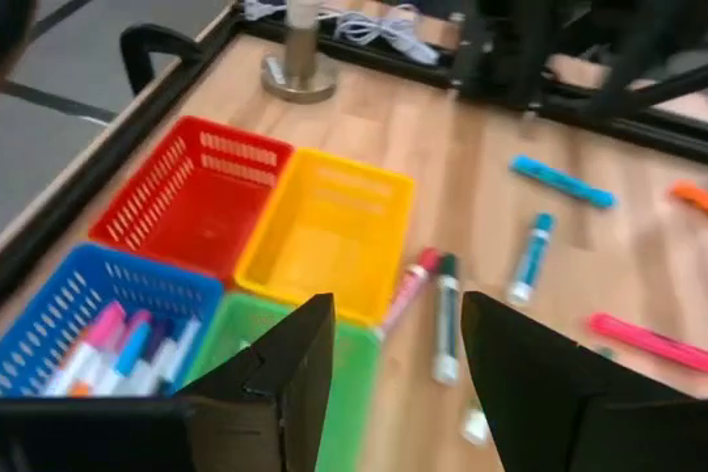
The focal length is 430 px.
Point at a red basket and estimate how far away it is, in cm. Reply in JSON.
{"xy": [181, 215], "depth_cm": 39.7}
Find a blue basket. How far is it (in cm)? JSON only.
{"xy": [102, 275], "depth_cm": 31.8}
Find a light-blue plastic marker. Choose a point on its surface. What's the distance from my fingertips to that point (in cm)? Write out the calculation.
Where the fingertips would meet: pixel (402, 314), depth ≈ 11.0 cm
Light-blue plastic marker: pixel (525, 165), depth ≈ 49.6 cm
Forward = object depth − fingertip depth = 49.6 − 11.0 = 38.6 cm
Right of the fingertips ≈ 17.9 cm
Down from the fingertips ≈ -10.6 cm
Straight-line distance = √(forward² + right² + down²) = √(38.6² + 17.9² + (-10.6)²) = 43.8 cm
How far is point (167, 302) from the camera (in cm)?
32.7
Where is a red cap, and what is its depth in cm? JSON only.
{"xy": [429, 257], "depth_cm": 39.5}
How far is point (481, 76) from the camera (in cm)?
56.6
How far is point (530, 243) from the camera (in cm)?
42.6
